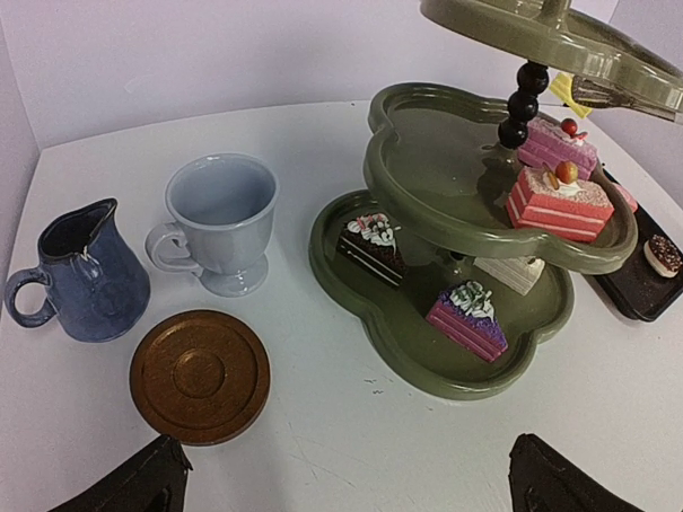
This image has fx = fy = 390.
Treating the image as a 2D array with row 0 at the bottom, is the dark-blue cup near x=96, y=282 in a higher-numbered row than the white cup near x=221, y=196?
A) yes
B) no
B) no
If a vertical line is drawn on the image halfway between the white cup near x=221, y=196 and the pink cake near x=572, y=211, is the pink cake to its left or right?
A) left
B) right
B) right
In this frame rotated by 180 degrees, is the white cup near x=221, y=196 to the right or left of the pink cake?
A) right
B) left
A) right
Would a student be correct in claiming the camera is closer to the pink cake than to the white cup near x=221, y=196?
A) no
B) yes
B) yes
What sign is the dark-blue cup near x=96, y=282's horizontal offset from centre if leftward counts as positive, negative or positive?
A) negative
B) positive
B) positive
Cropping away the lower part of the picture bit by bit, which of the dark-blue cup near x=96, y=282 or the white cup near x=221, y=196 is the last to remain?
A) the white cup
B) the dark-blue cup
A) the white cup
